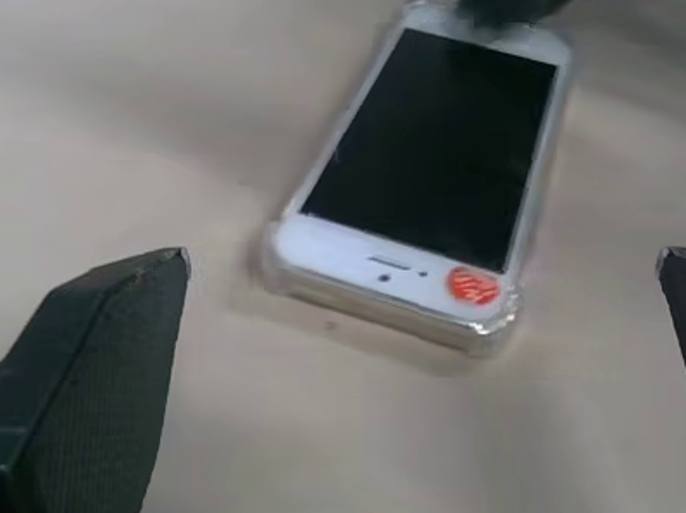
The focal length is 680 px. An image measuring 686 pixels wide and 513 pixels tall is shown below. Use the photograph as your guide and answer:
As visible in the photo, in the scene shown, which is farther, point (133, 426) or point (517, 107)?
point (517, 107)

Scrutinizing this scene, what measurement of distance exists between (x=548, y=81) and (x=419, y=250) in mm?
78

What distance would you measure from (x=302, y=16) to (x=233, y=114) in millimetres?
53

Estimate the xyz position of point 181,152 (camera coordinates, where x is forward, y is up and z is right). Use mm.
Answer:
(167, 26, -39)

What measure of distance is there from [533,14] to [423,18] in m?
0.033

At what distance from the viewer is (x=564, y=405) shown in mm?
127

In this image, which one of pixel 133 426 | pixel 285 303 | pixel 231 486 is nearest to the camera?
pixel 133 426

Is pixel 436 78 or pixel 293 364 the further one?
pixel 436 78

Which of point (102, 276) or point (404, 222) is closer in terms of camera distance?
point (102, 276)

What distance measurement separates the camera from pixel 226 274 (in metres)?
0.145

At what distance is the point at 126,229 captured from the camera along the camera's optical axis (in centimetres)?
14.9

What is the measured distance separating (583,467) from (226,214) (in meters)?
0.091

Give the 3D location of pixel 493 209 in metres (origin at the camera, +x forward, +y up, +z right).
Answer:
(0.159, 0.011, 0.036)

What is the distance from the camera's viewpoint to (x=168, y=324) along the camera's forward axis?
0.315ft

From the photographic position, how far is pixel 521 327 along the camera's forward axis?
141 millimetres

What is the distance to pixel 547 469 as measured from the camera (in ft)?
0.384

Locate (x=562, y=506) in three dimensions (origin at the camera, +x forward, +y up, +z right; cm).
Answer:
(11.2, -4.2, 3.6)

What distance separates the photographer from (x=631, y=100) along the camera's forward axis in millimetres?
191

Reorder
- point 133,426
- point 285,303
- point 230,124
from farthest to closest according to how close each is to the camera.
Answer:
point 230,124, point 285,303, point 133,426

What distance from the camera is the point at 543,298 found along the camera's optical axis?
14.6 cm

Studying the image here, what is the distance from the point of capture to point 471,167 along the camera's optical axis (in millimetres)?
168

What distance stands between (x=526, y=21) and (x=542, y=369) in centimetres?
11.9
